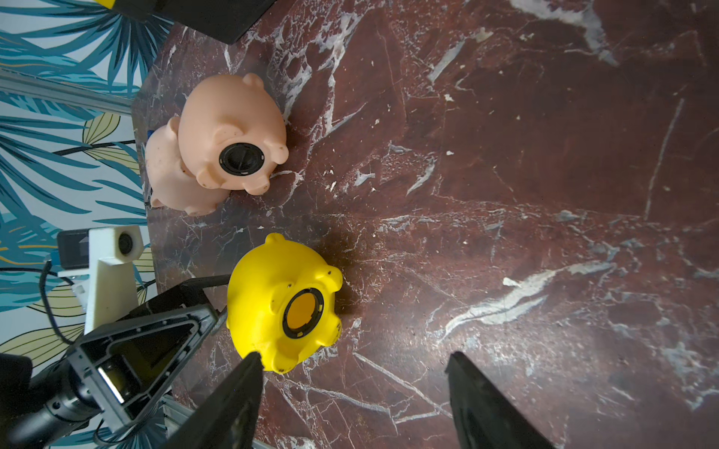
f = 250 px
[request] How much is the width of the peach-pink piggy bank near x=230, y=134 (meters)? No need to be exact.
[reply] around 0.10 meters
